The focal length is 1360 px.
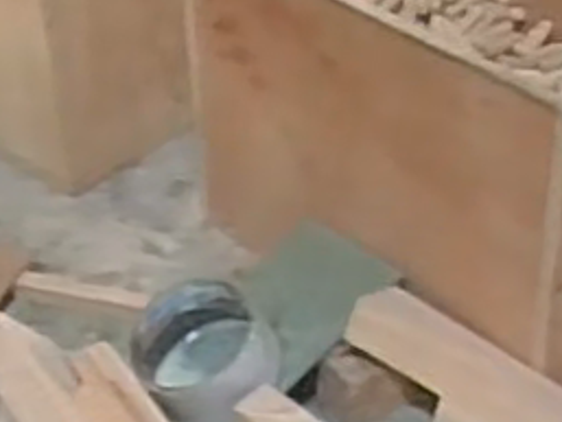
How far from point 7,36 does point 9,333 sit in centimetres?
26.8

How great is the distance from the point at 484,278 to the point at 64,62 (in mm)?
365

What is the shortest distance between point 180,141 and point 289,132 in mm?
236

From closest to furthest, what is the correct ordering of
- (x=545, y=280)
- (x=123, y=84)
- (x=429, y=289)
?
(x=545, y=280) → (x=429, y=289) → (x=123, y=84)

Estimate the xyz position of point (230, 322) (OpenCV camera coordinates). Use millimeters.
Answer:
(-31, 71, 869)

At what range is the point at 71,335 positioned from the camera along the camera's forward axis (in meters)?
0.945

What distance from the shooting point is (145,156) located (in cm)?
111.1

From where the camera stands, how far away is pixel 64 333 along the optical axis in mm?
947

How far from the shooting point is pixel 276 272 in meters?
0.908

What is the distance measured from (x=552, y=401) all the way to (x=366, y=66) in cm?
22.8

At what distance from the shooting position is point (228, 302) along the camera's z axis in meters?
0.870

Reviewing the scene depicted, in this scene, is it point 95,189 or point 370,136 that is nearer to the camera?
point 370,136

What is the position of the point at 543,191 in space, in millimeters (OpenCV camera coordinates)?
(144, -11, 739)

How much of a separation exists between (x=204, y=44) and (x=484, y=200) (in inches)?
10.06

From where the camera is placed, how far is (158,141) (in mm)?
1117

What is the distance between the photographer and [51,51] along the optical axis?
985mm

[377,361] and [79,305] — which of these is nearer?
[377,361]

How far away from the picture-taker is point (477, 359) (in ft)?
2.587

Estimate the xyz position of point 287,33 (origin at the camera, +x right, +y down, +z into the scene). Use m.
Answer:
(0.005, -0.111, 0.859)

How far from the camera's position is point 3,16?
994mm

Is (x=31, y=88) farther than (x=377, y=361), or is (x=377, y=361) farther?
(x=31, y=88)

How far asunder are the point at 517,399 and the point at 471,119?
164 mm

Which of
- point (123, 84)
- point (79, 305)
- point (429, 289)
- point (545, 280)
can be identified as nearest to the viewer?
point (545, 280)
